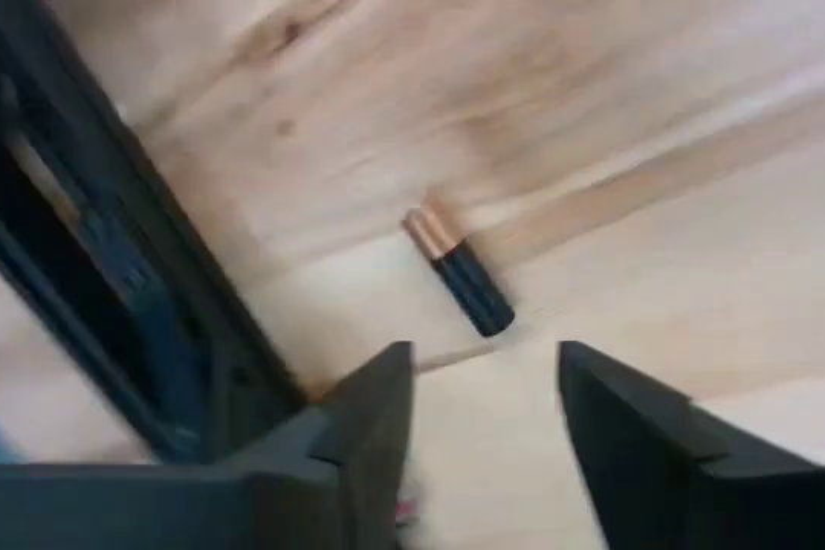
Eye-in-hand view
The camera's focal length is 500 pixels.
To be in line with the black frame rail at (x=93, y=291), the fingertips should slide 14 centimeters to the left.
The estimated depth of the black frame rail at (x=93, y=291) from the camera is 18 centimeters.
